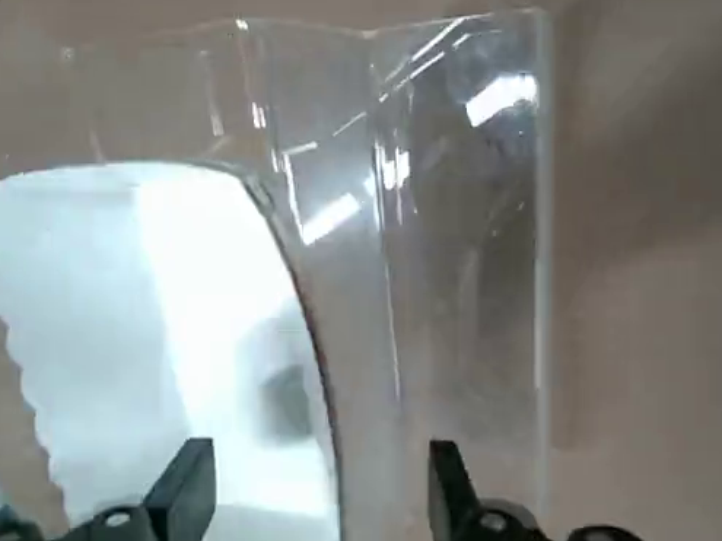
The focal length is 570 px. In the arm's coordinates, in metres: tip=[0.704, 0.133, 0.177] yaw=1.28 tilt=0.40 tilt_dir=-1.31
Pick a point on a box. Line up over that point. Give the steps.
Box: at (133, 359)
Spot straight below the gripper: (450, 274)
Offset right in the image ≈ -0.090 m
Offset up in the image ≈ 0.002 m
Image right, in the arm's axes = (cos(yaw), sin(yaw)) = (cos(1.28), sin(1.28)) = (0.287, 0.958)
Image up, in the arm's axes = (-sin(yaw), cos(yaw)) = (-0.958, 0.287)
Move = offset right × image right + offset up × image up = -0.090 × (0.287, 0.958) + 0.002 × (-0.958, 0.287) = (-0.028, -0.086) m
Target = tip + move = (0.704, 0.133) + (-0.028, -0.086) = (0.676, 0.047) m
Length of the move = √((-0.028)² + (-0.086)²) = 0.090 m
Lined up to begin with (within 0.02 m)? 0.090 ≥ 0.02, so no
